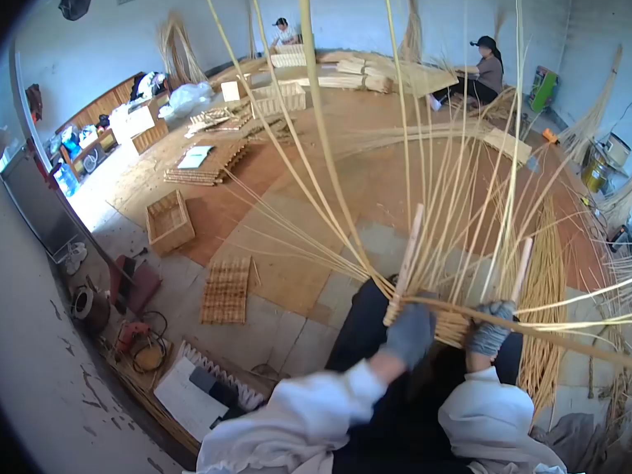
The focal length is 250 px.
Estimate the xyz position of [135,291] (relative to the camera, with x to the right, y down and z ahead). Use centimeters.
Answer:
(-93.0, 27.6, 103.0)

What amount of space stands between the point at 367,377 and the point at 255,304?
2.697 feet

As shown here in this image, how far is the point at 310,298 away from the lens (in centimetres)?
104.9

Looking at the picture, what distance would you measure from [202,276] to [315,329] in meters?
0.623

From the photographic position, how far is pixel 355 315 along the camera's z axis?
0.519 m

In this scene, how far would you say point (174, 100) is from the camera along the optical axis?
310.0cm

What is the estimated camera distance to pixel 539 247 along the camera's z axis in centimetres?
105.8

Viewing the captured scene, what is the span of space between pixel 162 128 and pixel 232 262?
7.854ft

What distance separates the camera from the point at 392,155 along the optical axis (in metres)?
1.708

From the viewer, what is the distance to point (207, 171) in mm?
1642

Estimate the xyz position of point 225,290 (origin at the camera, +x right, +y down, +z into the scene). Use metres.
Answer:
(-0.425, 0.248, 1.112)

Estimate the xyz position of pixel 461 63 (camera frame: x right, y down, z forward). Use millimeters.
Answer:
(1568, -1991, 2022)

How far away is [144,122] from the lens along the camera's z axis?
7.095ft

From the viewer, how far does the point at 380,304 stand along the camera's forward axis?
1.585ft

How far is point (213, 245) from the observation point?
130.9 centimetres

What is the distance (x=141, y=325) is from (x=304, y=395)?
1.082 metres

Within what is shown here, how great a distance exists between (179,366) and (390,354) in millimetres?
627

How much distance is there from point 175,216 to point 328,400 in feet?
5.229
